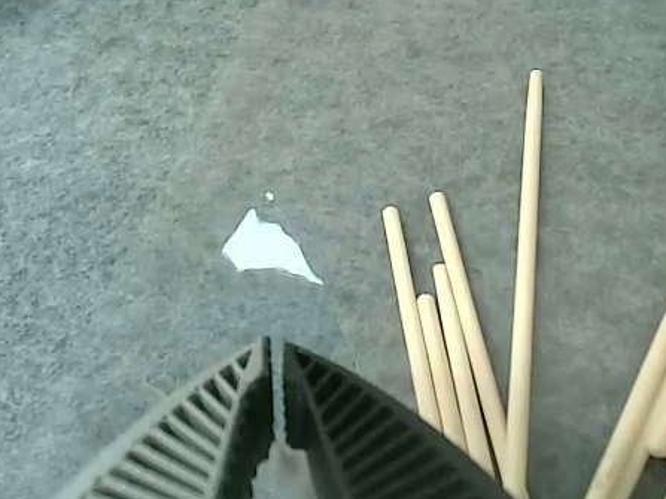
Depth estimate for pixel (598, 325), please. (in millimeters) Somewhere near 205 millimeters.
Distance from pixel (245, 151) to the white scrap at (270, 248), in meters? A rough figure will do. It's about 0.05 meters.
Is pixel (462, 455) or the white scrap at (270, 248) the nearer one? Pixel (462, 455), by the look of it.
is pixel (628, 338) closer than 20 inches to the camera yes
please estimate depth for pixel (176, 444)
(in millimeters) It's about 100 millimeters away.
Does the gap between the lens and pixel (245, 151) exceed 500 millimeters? no
